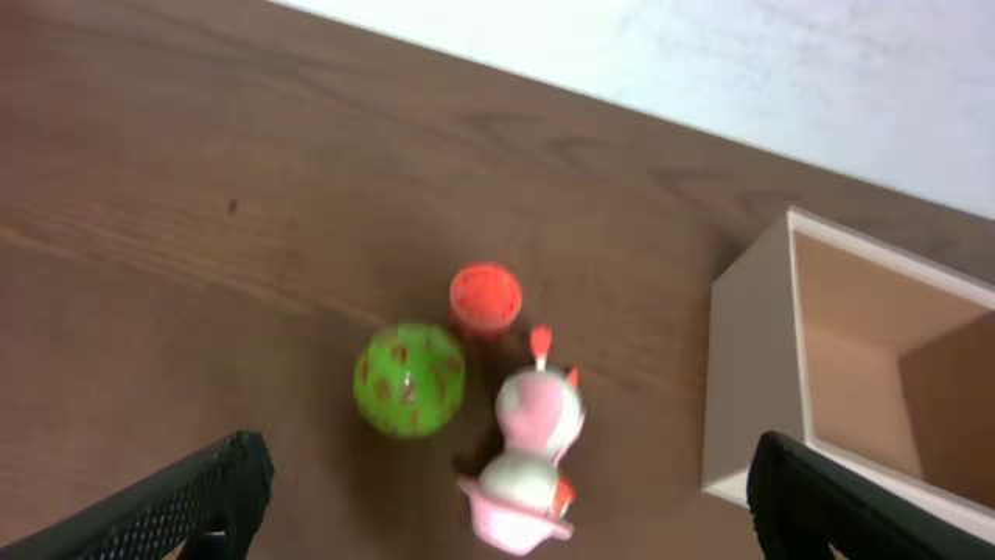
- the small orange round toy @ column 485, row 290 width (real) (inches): 2.0
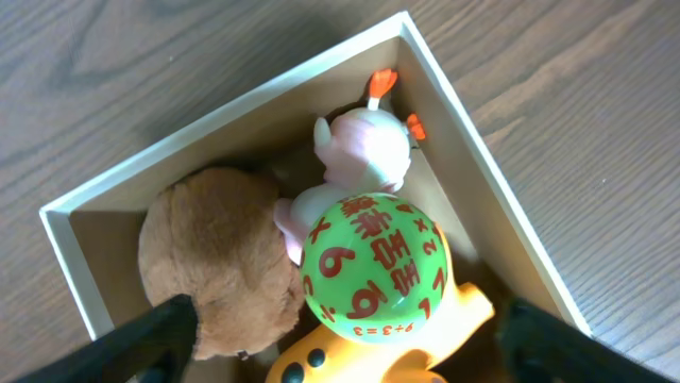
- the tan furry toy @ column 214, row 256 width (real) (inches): 2.7
